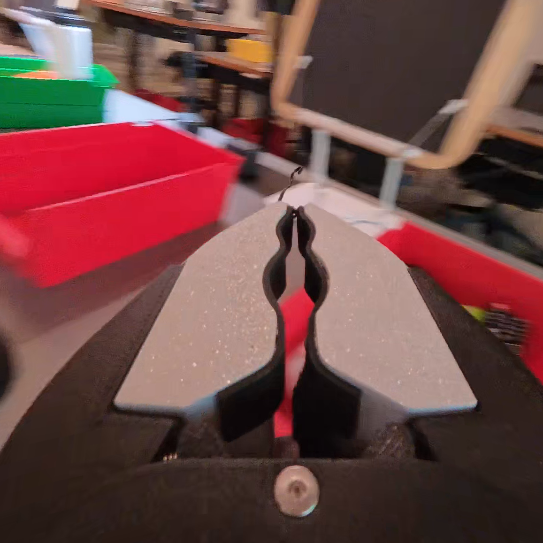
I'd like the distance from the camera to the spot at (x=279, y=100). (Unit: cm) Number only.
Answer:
62.0
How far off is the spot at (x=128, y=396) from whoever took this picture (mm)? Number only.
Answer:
70
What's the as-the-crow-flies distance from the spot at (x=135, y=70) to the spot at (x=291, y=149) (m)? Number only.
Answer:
1.576
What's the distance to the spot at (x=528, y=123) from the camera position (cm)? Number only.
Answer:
159.9
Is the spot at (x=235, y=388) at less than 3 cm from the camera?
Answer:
no
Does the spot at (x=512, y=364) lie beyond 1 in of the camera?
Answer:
yes
